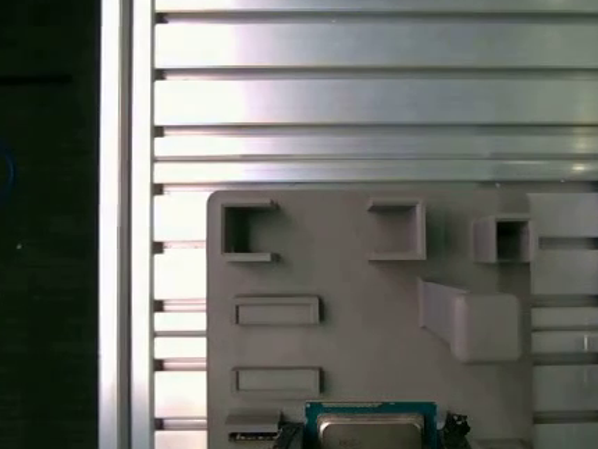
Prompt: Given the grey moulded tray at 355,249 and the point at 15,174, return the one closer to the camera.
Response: grey moulded tray at 355,249

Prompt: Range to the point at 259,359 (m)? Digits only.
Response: 0.368

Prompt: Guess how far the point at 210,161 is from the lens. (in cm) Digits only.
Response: 38.7

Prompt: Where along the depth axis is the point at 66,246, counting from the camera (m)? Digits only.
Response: 1.258

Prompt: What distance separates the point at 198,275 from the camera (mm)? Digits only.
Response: 382

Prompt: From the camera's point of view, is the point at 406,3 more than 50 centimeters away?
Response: No.

